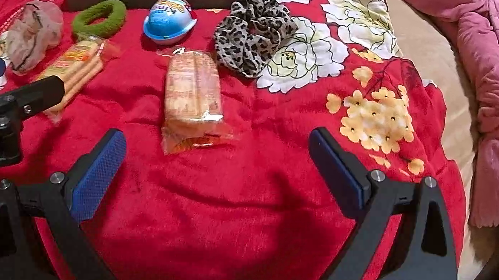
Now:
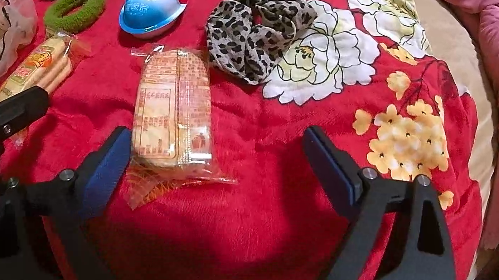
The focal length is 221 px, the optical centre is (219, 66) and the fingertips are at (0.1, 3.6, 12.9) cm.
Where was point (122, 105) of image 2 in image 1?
[150, 91]
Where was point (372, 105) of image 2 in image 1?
[340, 90]
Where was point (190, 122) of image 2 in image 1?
[207, 95]
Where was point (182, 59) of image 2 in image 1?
[197, 57]
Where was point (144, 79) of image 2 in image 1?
[171, 69]
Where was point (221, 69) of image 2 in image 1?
[226, 65]
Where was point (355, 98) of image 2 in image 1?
[327, 86]
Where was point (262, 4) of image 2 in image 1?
[255, 19]
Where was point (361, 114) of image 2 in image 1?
[332, 96]
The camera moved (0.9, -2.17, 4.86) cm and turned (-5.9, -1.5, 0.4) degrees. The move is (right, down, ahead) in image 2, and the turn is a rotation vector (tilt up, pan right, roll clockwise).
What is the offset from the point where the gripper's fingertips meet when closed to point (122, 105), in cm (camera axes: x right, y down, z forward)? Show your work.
In image 1: (150, 91)
Lens distortion: small
Corrected for the turn = (150, 91) rotated by (5.9, 1.5, -0.4) degrees = (157, 68)
Shift in y = 68 − 105 = -37 px
Pixels from centre = 68 − 66 = 2 px
Depth = (focal length × move down − pixels from centre × move ahead) ÷ shift = (221 × (-2.17) − 2 × 4.86) ÷ (-37) = (-479.57 − 9.72) ÷ (-37) = -489.29 ÷ (-37) = 13.2 cm
Right of the camera ≈ -6.3 cm
Down from the camera ≈ 2.5 cm
Offset = (right, down, depth) − fingertips = (-6.3, 2.5, 13.2) − (0.1, 3.6, 12.9) = (-6.4, -1.1, 0.3) cm
Would closing now pinch that exact spot? no
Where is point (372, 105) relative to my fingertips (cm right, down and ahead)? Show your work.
In image 1: (340, 90)
Lens distortion: too large to triangulate
Depth ≈ 11.5 cm
Right of the camera ≈ 9.8 cm
Down from the camera ≈ 2.5 cm
Offset = (right, down, depth) − fingertips = (9.8, 2.5, 11.5) − (0.1, 3.6, 12.9) = (9.7, -1.1, -1.4) cm
Would closing now pinch that exact spot? no
